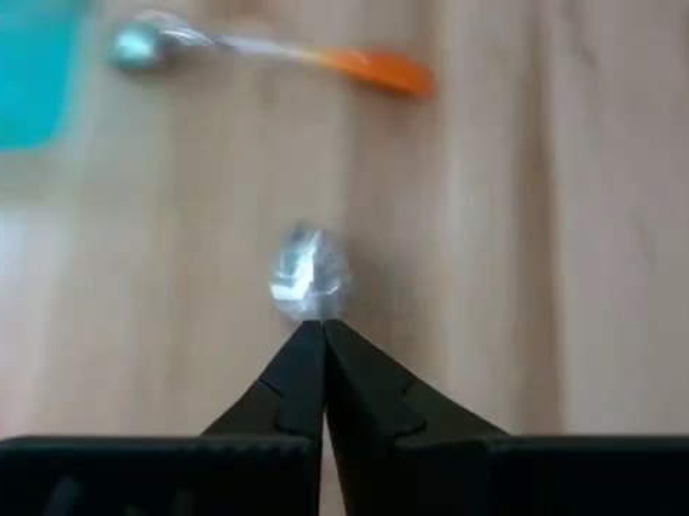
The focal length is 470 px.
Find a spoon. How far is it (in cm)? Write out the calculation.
Position in the image: (309, 274)
Opposite edges: (299, 320), (322, 229)
Size in pixels = √((322 − 299)² + (320 − 229)²) = 94 px
Real size ≈ 4.0 cm
Distance from the camera = focal length × real size / size in pixels = 470 × 4.0 / 94 = 20.0 cm
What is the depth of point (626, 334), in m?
0.169
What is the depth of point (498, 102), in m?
0.199
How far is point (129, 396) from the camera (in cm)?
19.9
